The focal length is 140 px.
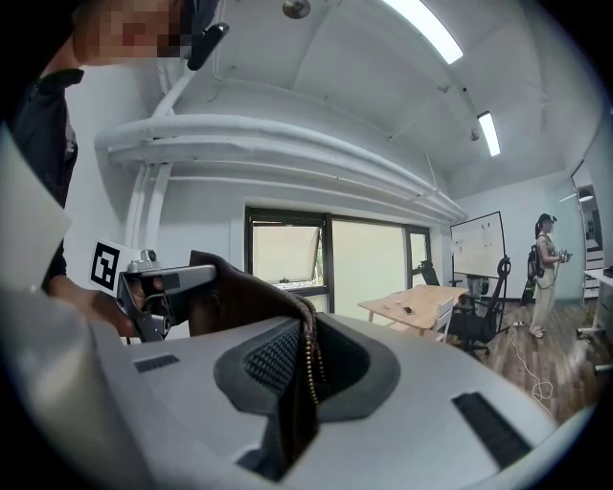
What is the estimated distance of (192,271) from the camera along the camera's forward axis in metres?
0.158

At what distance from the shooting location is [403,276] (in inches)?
90.81

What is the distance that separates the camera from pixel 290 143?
81.1 cm

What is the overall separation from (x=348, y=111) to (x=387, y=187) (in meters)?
1.270

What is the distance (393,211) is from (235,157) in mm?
1978

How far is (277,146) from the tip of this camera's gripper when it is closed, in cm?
112.3

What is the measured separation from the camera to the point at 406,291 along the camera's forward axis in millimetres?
1729

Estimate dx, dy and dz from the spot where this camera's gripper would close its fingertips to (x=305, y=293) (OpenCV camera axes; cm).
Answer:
(-5.8, 50.9, 146.4)

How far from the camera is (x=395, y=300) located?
57.15 inches

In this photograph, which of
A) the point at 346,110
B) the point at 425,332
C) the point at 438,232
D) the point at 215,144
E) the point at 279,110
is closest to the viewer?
the point at 215,144

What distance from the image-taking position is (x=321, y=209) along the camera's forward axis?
5.163 feet

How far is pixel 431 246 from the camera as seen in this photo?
2.699 metres

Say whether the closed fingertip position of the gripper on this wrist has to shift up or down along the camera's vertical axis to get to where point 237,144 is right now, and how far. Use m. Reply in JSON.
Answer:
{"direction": "up", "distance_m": 0.723}

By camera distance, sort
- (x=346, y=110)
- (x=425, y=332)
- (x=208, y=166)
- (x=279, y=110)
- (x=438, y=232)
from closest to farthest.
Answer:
(x=425, y=332) → (x=208, y=166) → (x=279, y=110) → (x=346, y=110) → (x=438, y=232)

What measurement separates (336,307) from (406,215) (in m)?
1.725

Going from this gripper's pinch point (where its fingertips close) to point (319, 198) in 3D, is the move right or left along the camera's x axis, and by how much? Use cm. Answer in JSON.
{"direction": "right", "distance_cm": 9.3}

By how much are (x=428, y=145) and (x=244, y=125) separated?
3.242 m

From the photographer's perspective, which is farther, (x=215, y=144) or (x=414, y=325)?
(x=414, y=325)

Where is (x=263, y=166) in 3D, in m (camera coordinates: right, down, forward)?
(-0.398, -0.655, 1.112)

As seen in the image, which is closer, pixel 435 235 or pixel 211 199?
pixel 211 199

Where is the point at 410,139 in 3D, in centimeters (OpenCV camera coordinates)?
(180.2, -188.8, 198.1)

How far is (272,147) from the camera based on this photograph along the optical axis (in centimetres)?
90.3

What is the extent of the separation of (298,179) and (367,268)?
1494 mm

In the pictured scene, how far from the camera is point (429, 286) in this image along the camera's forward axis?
1.763m

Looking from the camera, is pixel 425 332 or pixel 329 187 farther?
pixel 329 187

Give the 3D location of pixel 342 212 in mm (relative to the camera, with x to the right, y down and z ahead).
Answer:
(387, -372, 1732)

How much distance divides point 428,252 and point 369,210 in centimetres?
225.3
